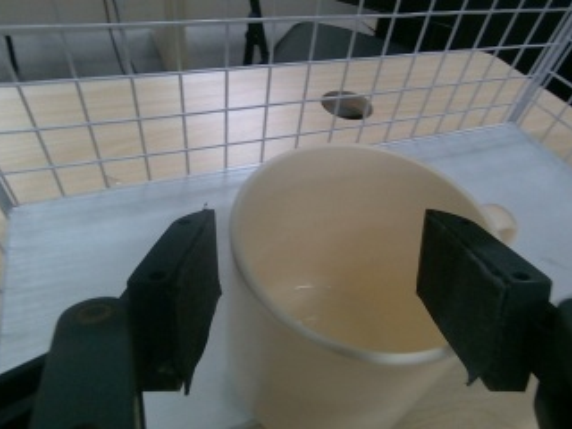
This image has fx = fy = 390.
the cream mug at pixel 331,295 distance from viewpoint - 18.8 centimetres.
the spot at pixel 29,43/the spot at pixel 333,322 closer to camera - The spot at pixel 333,322.
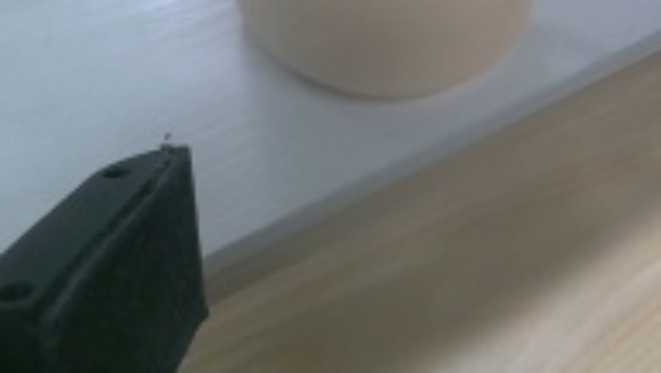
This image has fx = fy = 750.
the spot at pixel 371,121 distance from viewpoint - 19.6 centimetres.
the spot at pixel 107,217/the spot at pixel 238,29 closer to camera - The spot at pixel 107,217.
